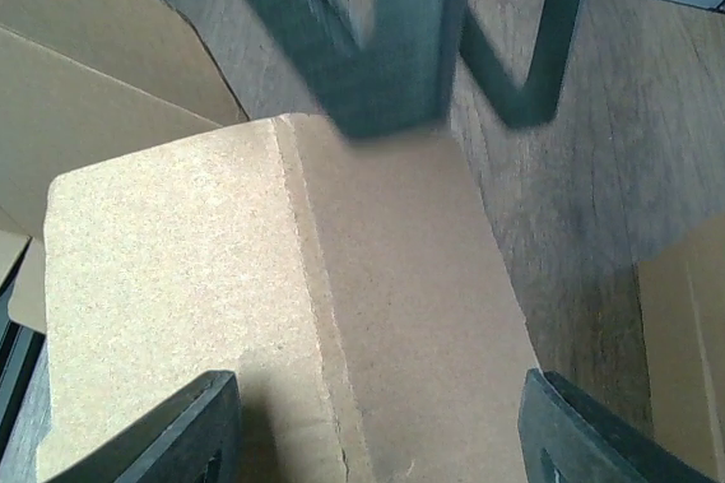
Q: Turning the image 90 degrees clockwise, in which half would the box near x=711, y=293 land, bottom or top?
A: bottom
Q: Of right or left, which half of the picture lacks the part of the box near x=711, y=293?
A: left
